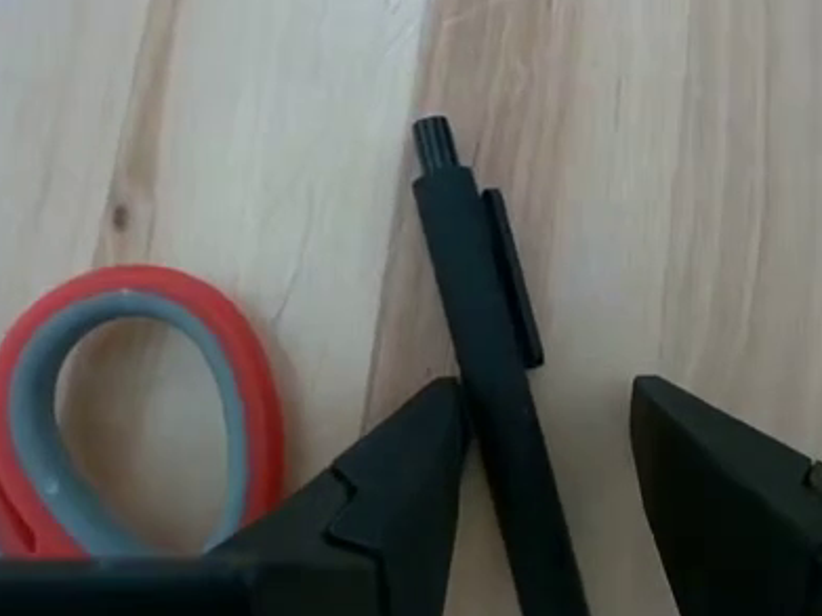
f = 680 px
In the horizontal range covered by the red-handled scissors located at (32, 509) and the black pen located at (465, 226), is the black pen located at (465, 226) at the right or left end?
=> Right
Which way would you flick the black pen located at (465, 226), left or right from the camera's view, to shrink its gap to the red-handled scissors located at (32, 509)?
=> Left
